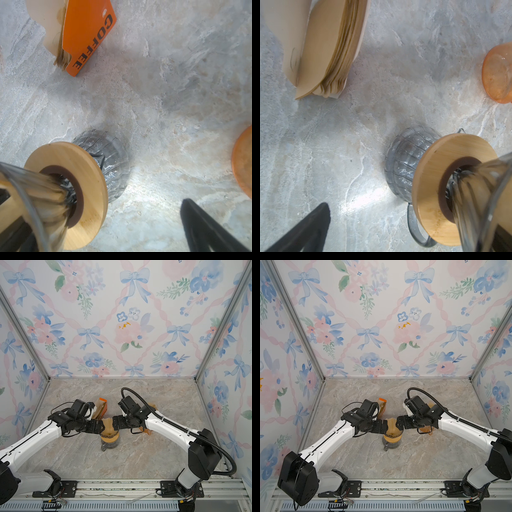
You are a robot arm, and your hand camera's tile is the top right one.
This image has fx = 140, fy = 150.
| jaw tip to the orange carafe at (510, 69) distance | 26.4 cm |
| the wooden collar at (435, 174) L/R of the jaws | right |
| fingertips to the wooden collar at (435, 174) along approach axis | 3.2 cm |
